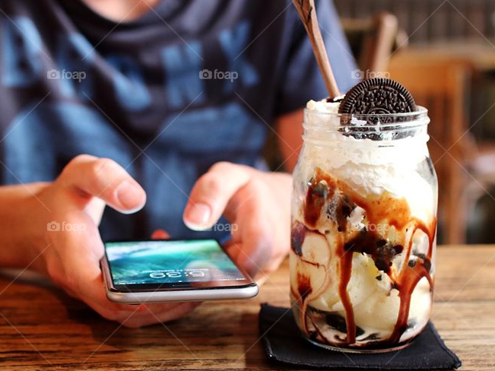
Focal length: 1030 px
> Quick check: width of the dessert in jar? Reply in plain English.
The dessert in jar is roughly 7.4 centimetres across.
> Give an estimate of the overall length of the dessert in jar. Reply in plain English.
The longest measurement of the dessert in jar is around 14.0 centimetres.
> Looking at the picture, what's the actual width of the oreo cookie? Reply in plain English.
A gripper closing on the oreo cookie needs an opening of about 3.7 centimetres.
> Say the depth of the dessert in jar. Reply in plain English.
Measured from the camera, the dessert in jar is 52.6 centimetres away.
